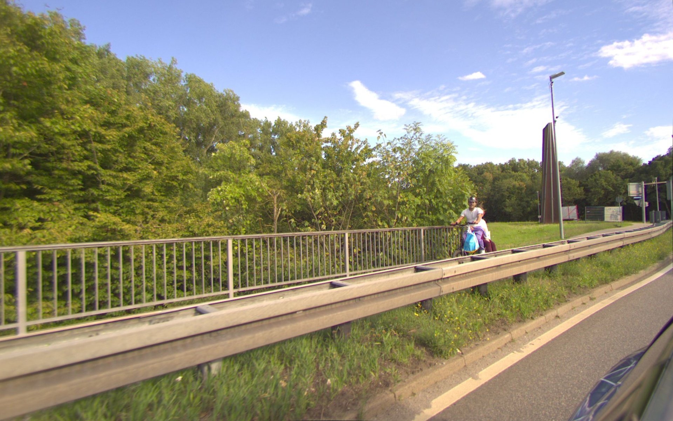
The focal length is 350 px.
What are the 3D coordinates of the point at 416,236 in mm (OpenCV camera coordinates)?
(2374, 814, 9774)

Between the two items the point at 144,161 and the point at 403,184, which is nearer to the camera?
the point at 403,184

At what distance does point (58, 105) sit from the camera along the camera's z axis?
7802 mm

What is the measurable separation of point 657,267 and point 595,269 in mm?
3523

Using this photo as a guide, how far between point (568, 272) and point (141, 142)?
469 inches

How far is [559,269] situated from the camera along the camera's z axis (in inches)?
258

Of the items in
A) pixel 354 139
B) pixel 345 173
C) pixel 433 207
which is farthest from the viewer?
pixel 354 139

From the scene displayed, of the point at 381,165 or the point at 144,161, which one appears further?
the point at 144,161

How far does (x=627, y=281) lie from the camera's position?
22.6ft

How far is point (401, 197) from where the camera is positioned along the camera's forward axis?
956 cm

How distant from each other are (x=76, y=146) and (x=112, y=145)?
2.46 ft

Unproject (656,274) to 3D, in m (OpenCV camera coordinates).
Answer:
(7.15, 1.44, 7.66)

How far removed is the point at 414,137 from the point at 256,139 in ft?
227

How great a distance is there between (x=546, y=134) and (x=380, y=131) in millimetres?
45015

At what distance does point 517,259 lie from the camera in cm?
513

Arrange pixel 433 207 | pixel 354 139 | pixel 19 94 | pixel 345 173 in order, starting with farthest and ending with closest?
pixel 354 139 > pixel 345 173 > pixel 433 207 > pixel 19 94

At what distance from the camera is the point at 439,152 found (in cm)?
928

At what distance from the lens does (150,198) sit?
1216 centimetres

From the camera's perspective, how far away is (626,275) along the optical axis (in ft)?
23.0

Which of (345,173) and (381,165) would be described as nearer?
(381,165)

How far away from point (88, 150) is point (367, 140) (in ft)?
28.3

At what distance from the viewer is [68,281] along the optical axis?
8.14 metres

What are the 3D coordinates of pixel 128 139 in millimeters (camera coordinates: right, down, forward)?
(-5413, -1703, 9266)
